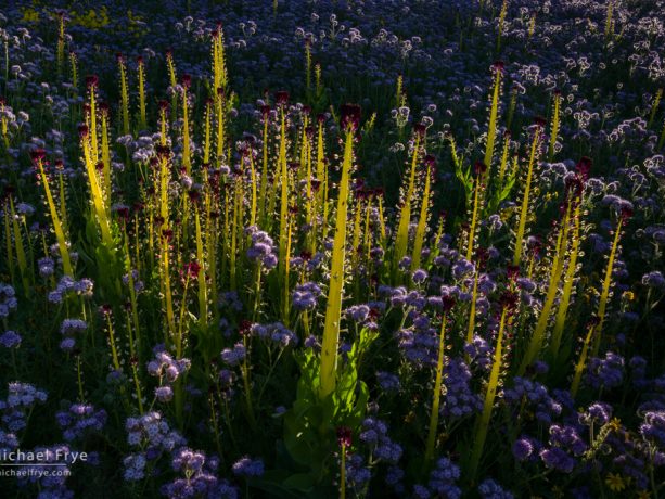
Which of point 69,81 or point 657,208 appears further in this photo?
point 69,81

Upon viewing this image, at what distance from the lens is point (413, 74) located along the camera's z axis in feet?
39.8

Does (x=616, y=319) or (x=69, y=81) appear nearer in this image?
(x=616, y=319)

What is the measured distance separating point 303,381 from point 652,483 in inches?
79.4

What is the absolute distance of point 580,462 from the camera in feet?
11.7

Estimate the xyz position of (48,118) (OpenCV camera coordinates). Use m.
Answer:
(-4.04, -1.86, 8.21)

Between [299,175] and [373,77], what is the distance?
20.1 ft

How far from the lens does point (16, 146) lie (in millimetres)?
7104

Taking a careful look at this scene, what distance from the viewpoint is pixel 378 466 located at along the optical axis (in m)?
3.63

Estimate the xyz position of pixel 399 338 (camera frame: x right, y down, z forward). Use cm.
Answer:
(50, 66, 432)

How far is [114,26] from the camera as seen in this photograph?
1294 cm

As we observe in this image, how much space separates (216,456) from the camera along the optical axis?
3.33 m

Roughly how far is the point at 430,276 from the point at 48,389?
10.8 feet

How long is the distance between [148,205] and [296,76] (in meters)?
6.81

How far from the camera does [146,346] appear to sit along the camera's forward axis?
14.4 feet

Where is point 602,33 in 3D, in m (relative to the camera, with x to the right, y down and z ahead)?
(7.16, -5.74, 15.59)

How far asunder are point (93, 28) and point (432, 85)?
7.38m

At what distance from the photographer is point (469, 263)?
4512mm

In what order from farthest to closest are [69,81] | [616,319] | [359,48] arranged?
1. [359,48]
2. [69,81]
3. [616,319]

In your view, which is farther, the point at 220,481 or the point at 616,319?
the point at 616,319

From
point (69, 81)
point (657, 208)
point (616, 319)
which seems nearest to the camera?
point (616, 319)

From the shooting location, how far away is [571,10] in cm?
1837

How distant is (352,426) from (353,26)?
1350 centimetres
